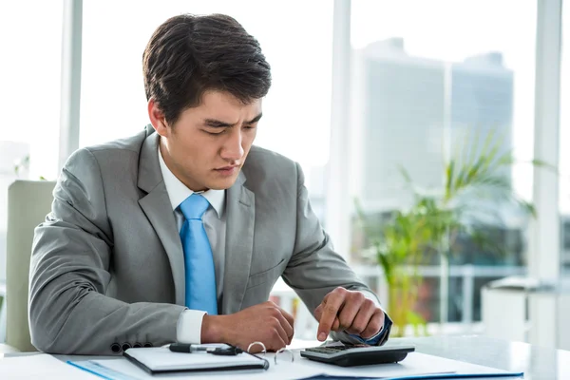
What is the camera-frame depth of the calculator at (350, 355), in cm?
189.4
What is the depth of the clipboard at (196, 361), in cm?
181.6
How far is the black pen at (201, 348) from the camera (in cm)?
186.7
